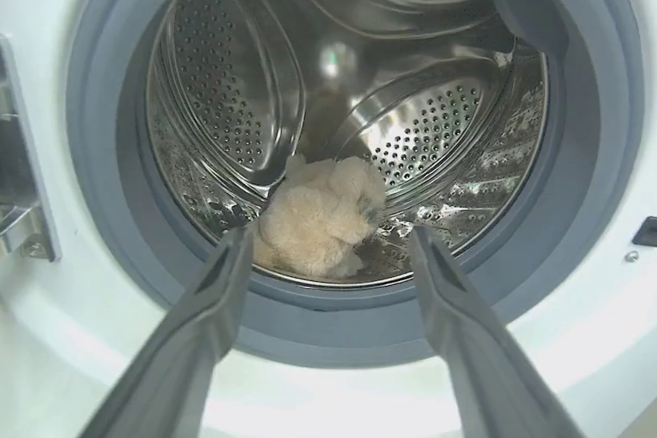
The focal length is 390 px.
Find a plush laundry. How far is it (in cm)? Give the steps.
Position in the image: (322, 216)
Edges: (269, 200), (376, 229)
Size in the image = sqrt((376 - 269)^2 + (229 - 200)^2) = 111 px
Physical size: about 12.8 cm
Depth = focal length * physical size / size in the image = 390 * 12.8 / 111 = 45.0 cm
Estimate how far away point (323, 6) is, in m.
0.512
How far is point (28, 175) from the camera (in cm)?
22.5
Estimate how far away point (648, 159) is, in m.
0.233
